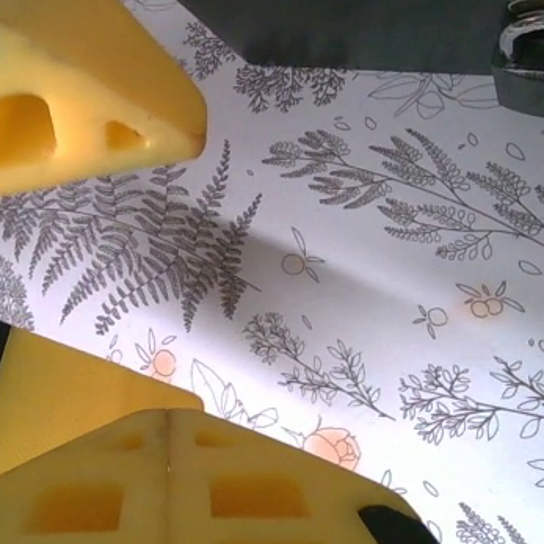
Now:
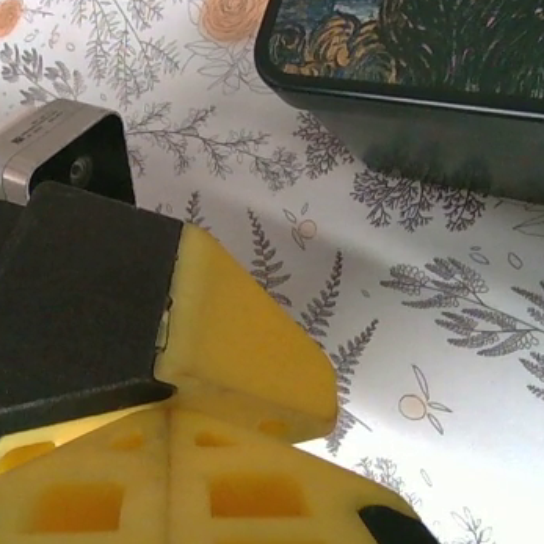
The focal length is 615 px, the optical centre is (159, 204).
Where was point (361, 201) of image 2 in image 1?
[243, 92]
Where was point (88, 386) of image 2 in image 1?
moved
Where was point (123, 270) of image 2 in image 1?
moved
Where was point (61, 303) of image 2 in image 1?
moved
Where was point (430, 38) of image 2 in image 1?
out of view
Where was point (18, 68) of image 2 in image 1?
out of view
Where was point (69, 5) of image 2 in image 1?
out of view
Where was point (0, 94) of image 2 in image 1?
out of view
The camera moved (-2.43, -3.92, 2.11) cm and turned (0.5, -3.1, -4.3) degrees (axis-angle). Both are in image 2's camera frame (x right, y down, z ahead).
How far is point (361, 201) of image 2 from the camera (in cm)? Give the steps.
In image 1: (243, 92)
Lens distortion: small
With the camera's turn undone = (243, 92) rotated by (-0.5, 3.1, 4.3) degrees = (285, 104)
Parallax in y = 104 − 201 = -97 px
Pixels from centre = 104 − 204 = -100 px
Depth = (focal length × move down − pixels from centre × move ahead) / parallax = (615 × (-3.92) − (-100) × 2.11) / (-97) = (-2410.8 − (-211)) / (-97) = -2199.8 / (-97) = 22.7 cm
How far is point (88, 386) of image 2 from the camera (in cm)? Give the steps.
In image 1: it moved, so can't triangulate
Depth by eye ≈ 8.4 cm
